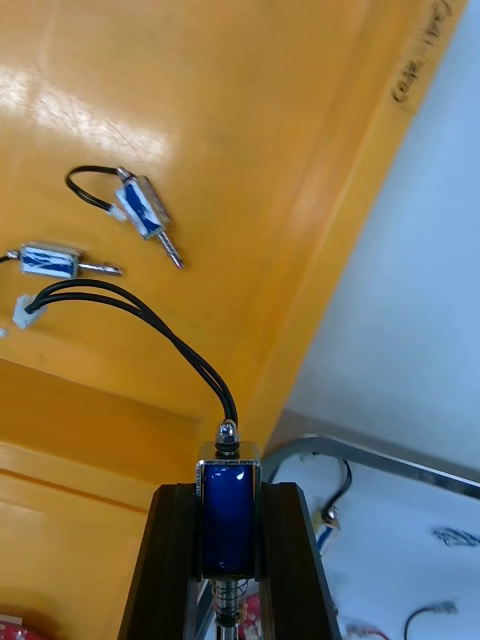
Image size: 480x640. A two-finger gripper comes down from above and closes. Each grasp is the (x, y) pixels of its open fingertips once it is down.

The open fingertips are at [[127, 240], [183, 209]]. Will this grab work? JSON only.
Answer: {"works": true}

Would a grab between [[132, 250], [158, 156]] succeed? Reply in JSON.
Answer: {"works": false, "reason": "slips"}

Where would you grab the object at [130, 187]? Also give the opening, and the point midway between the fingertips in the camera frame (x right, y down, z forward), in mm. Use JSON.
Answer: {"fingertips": [[112, 222], [173, 186]], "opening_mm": 40, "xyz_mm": [-49, -59, 220]}

